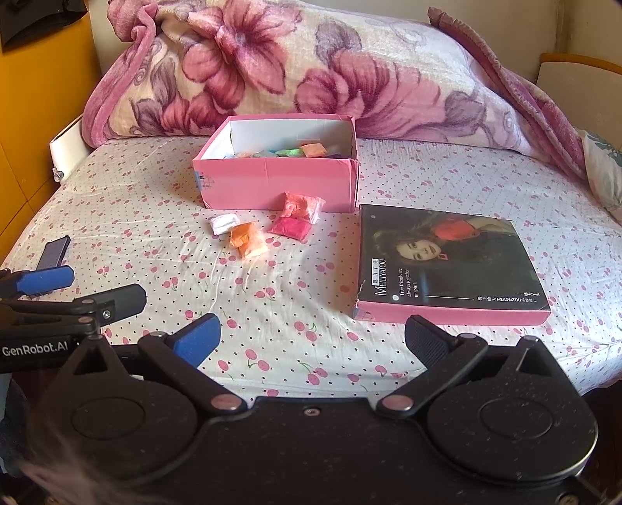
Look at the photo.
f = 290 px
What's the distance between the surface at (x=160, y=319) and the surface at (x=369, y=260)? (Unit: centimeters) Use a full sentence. The vector from the surface at (x=160, y=319) to the surface at (x=369, y=260) has a length of 29 cm.
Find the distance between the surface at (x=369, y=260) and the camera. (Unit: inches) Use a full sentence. Relative to the camera, the surface at (x=369, y=260) sits at a depth of 15 in.
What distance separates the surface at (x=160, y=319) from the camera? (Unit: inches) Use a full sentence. Measured from the camera, the surface at (x=160, y=319) is 13 in away.
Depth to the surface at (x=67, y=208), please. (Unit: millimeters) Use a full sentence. The range from the camera to the surface at (x=67, y=208) is 546 mm.
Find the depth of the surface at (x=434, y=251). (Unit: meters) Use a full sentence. The range from the camera to the surface at (x=434, y=251) is 0.38 m.
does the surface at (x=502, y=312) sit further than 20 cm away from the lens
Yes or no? yes
